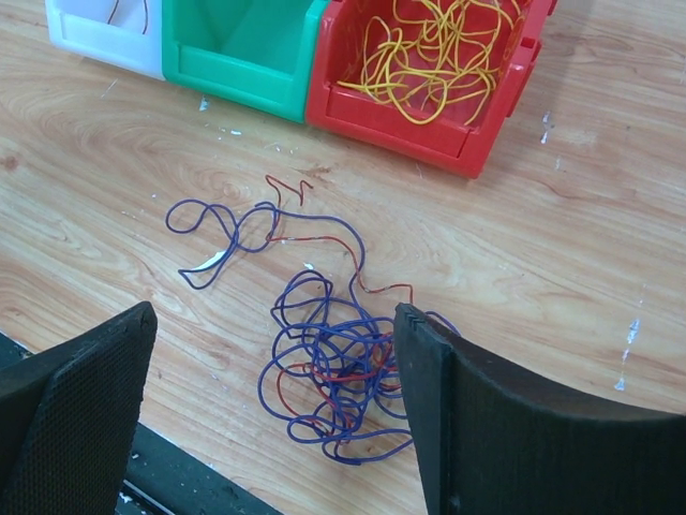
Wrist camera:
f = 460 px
Determine if the white bin at [116, 43] is positioned left of the end effector. (yes/no)
yes
How far to the left or right of where the gripper is pointing is the red plastic bin at [447, 144]?
I'd say 9.8 centimetres right.
How far back from the lens is the green bin at [239, 43]?
38.5 centimetres from the camera.
